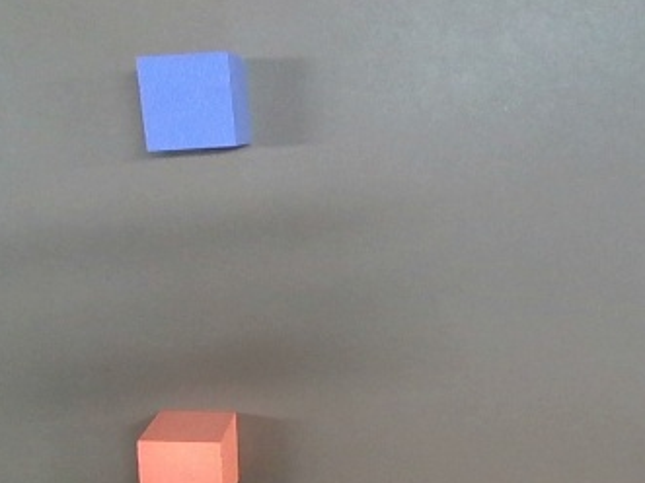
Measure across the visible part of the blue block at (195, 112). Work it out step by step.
Physical size ~ 6.0 cm
Endpoints: (190, 54), (199, 149)
Apparent size = sqrt((199 - 190)**2 + (149 - 54)**2) = 95 px
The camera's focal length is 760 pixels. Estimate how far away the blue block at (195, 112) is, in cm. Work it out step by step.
Distance = focal length * physical size / apparent size = 760 * 6.0 / 95 = 48.0 cm
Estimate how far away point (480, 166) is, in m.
0.549
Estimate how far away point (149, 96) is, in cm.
48.6
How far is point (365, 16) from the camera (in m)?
0.524
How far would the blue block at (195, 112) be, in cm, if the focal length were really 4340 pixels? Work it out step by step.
Distance = focal length * physical size / apparent size = 4340 * 6.0 / 95 = 274.1 cm
